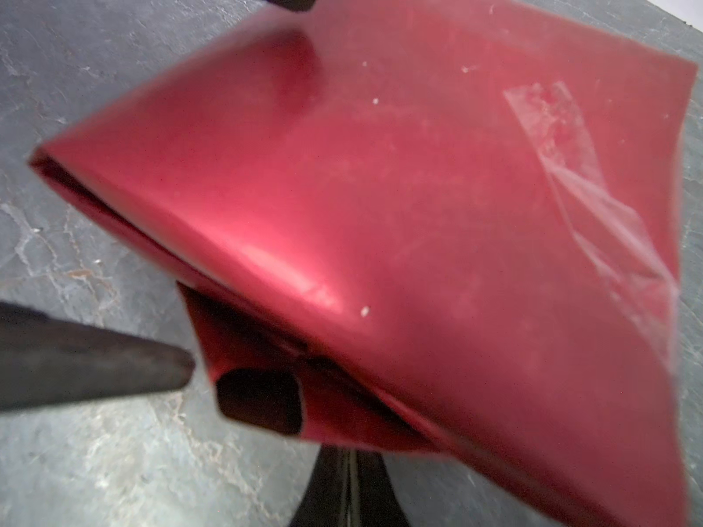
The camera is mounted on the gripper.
Tell me how far into the scene the point at x=301, y=118 sits, measured from the camera. [inches] Answer in JSON. -> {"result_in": 2.9}
What's the distance from my viewpoint to the point at x=191, y=437? [inches] Answer in JSON. -> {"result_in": 4.3}
i need the depth for the point at x=530, y=146
[inches] Answer in JSON. -> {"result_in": 3.2}
Please estimate how far the point at x=530, y=146 lies from the point at x=191, y=437. [inches] Answer in JSON. -> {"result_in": 5.6}
How far off is the point at x=143, y=501 from the point at x=301, y=118? [inches] Answer in JSON. -> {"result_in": 4.9}
